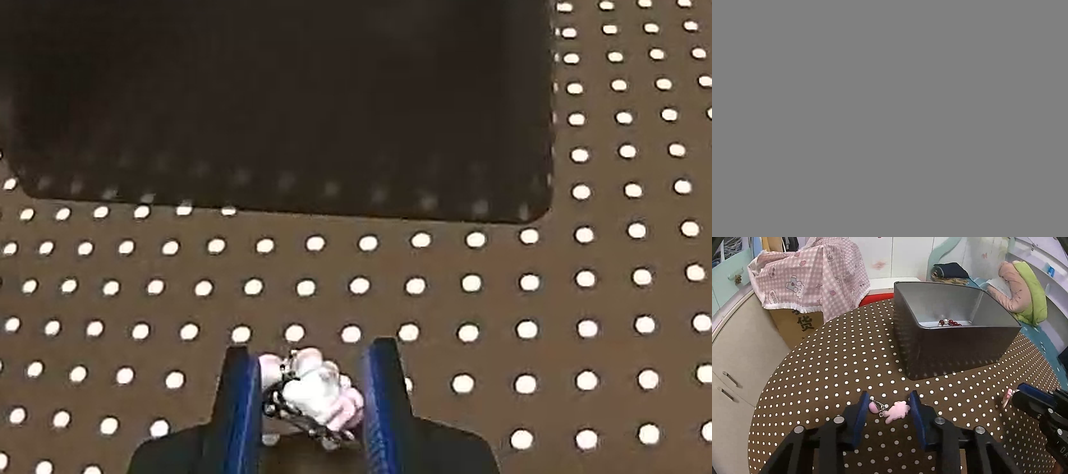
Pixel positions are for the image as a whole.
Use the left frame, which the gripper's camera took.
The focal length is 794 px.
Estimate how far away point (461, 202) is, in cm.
17.0
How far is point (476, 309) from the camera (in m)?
0.158
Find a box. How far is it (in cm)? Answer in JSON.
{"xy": [267, 92], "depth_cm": 15.9}
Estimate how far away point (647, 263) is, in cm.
15.5
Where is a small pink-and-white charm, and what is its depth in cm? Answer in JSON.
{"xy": [316, 395], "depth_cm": 12.5}
